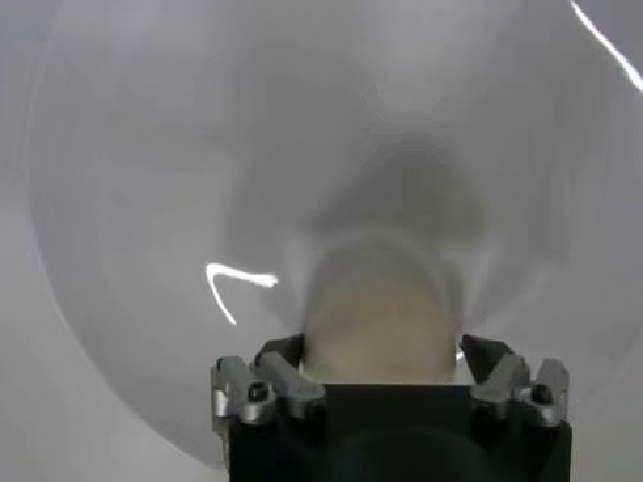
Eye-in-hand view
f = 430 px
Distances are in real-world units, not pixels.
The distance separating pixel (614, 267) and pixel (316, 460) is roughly 20 cm.
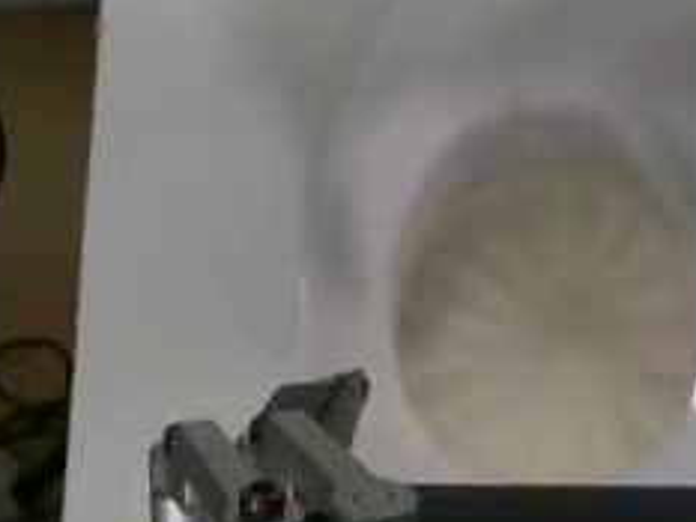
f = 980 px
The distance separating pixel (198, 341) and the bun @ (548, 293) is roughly 11 cm.
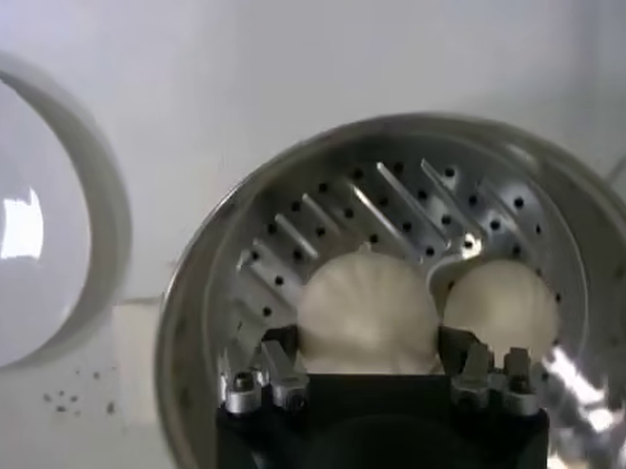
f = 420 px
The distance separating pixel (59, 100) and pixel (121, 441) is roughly 38 cm.
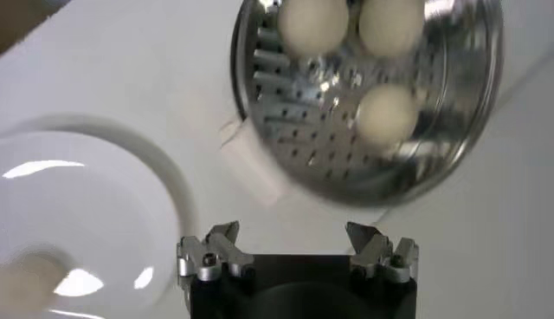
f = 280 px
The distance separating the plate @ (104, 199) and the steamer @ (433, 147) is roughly 47 cm.
